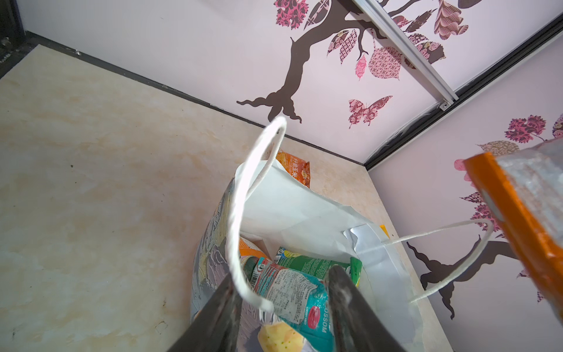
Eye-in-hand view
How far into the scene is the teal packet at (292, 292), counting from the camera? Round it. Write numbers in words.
twenty-three centimetres

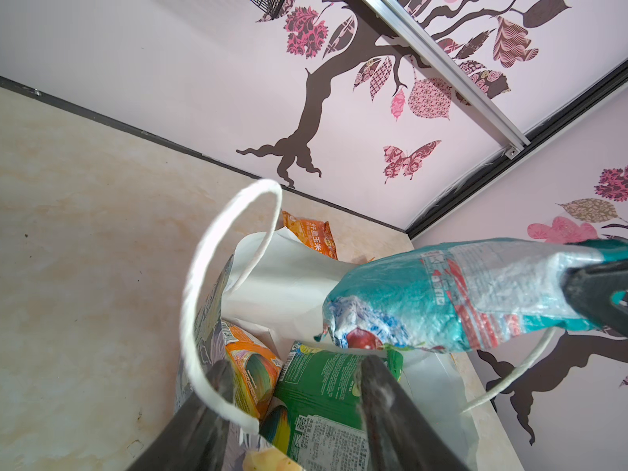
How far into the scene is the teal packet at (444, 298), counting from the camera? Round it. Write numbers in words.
thirteen centimetres

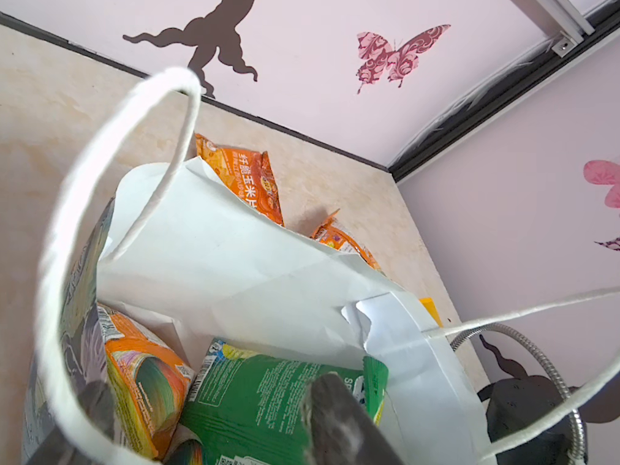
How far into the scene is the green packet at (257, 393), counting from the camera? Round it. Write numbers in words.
twenty-nine centimetres

